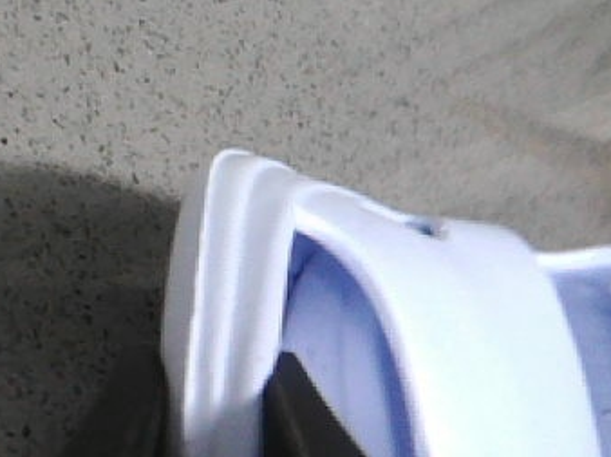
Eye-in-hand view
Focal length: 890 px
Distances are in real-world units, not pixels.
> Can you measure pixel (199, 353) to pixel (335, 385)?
Approximately 2.5 inches.
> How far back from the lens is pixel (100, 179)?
Pixel (100, 179) sits about 8.8 inches away.
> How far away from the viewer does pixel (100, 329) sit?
It's 8.2 inches away.
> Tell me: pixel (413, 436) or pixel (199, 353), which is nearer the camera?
The closer one is pixel (199, 353).
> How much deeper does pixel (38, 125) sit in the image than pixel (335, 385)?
Estimated 1.8 inches.
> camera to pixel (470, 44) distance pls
It's about 17.7 inches away.
